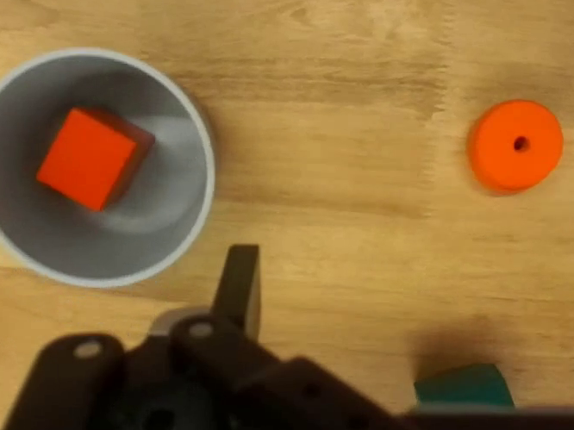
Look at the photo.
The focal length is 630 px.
Grasp planning: width of the round orange block seen at (x=518, y=157) in mm? Just the number.
40
The red block seen at (x=87, y=157) to the round orange block seen at (x=518, y=157), how far in mm? Just the number.
174
